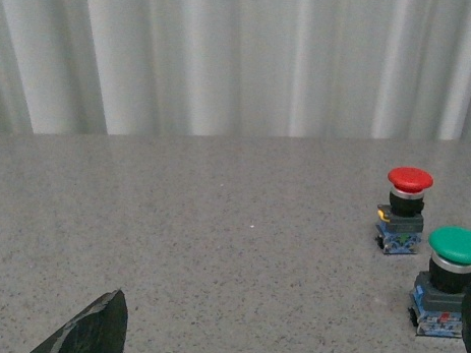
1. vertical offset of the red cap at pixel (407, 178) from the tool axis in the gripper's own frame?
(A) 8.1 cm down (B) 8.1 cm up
A
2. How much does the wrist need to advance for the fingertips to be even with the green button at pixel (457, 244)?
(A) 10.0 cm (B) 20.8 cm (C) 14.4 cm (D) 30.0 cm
C
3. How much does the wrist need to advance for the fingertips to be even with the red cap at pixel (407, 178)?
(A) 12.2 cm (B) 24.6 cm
B
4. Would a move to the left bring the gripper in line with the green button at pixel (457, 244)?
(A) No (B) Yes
A
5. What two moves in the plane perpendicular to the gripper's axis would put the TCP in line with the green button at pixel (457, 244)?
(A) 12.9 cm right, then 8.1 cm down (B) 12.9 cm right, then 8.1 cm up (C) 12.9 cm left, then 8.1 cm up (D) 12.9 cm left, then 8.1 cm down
A
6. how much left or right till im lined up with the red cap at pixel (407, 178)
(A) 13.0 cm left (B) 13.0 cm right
B
